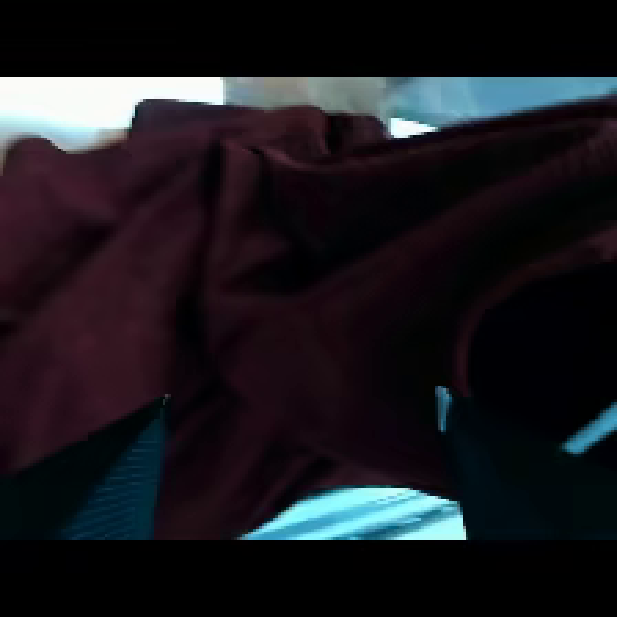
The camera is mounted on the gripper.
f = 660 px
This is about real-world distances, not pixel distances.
Between the spot at [39, 188] and the spot at [34, 147], what's the distance?
Answer: 2.0 centimeters
How far is the spot at [20, 106] from me, looking through this camera?
Answer: 31.5 centimeters
At what distance from the camera does the spot at [34, 147] appear?
Answer: 31.5 centimeters
is the camera less than 20 centimeters away from the spot at [111, 199]
Write 1 for yes and 0 for no.
Answer: 0
